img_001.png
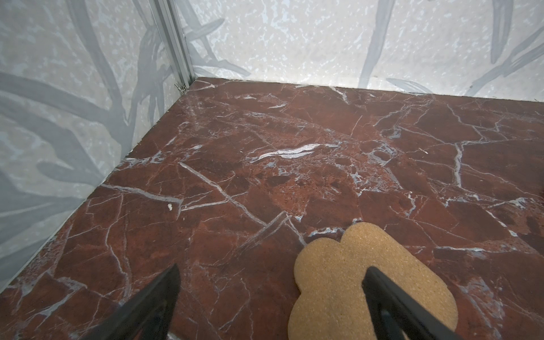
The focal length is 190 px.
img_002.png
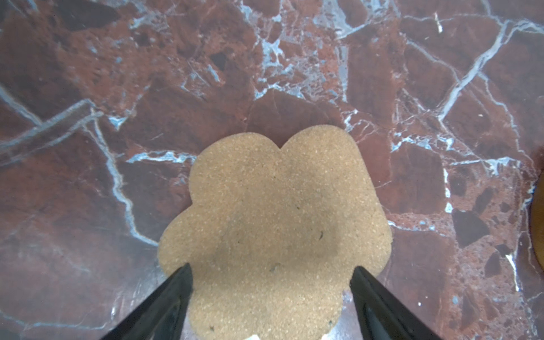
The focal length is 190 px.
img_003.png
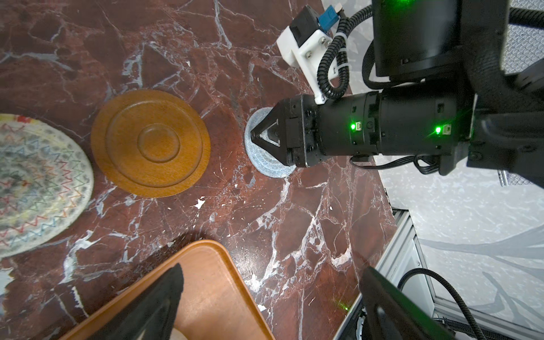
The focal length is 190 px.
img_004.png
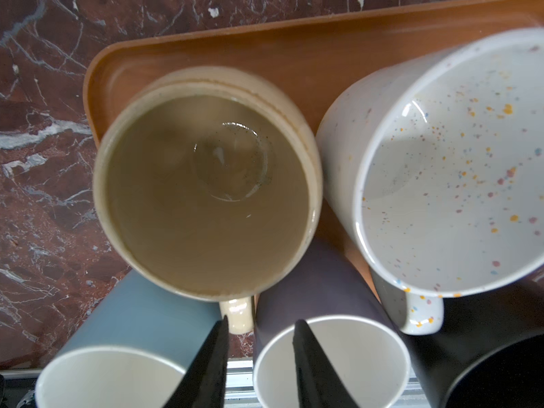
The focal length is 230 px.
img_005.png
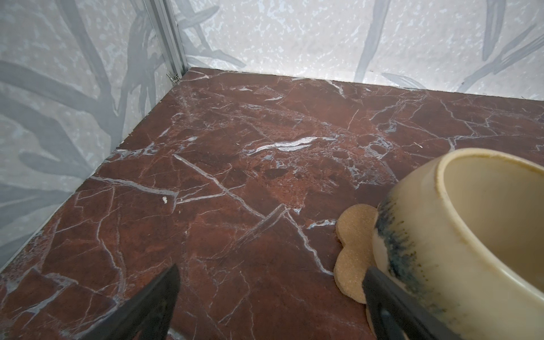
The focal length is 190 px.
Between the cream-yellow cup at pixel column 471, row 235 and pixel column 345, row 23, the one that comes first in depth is the cream-yellow cup at pixel column 471, row 235.
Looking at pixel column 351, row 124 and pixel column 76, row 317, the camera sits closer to pixel column 76, row 317.
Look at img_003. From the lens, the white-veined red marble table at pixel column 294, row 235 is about 12.1 in away.
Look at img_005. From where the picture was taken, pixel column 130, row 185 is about 8.3 in away.
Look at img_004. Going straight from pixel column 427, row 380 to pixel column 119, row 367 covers 6.8 in.
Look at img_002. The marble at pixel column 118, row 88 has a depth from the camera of 3.9 in.
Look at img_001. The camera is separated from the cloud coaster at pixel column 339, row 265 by 6.4 in.
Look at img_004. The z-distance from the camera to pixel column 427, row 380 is 4.9 in.
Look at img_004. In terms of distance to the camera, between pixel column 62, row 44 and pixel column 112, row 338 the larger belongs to pixel column 62, row 44.
